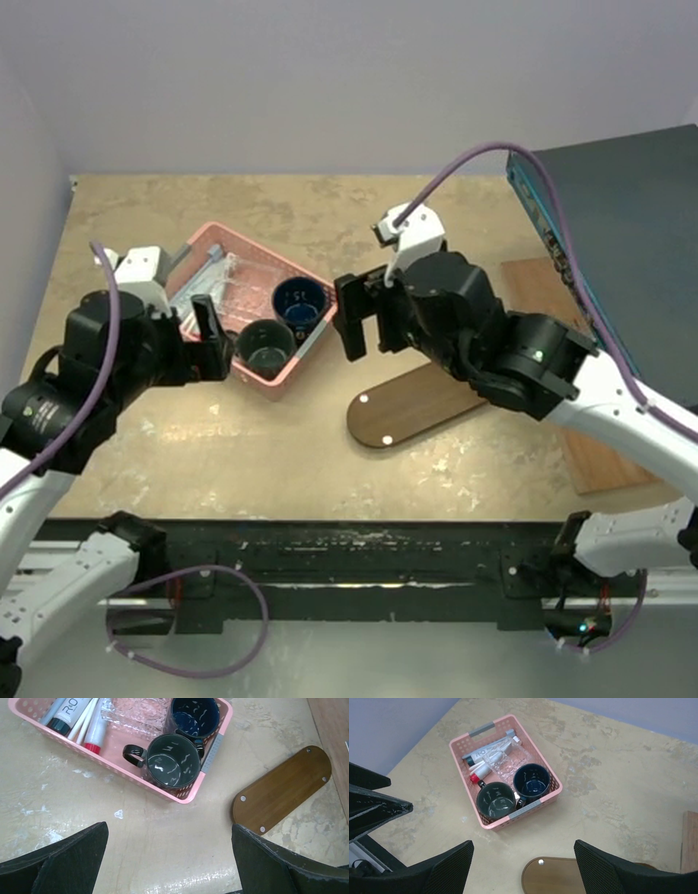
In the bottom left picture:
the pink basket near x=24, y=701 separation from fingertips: 30.3 centimeters.
